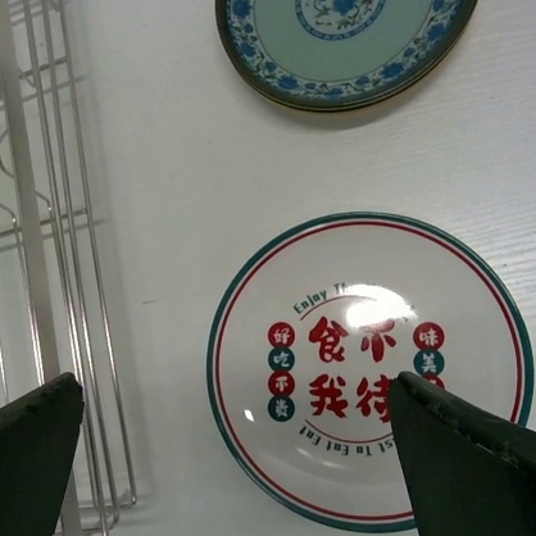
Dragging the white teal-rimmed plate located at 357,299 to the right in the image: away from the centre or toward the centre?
away from the centre
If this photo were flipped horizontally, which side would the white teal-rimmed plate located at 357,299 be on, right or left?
left
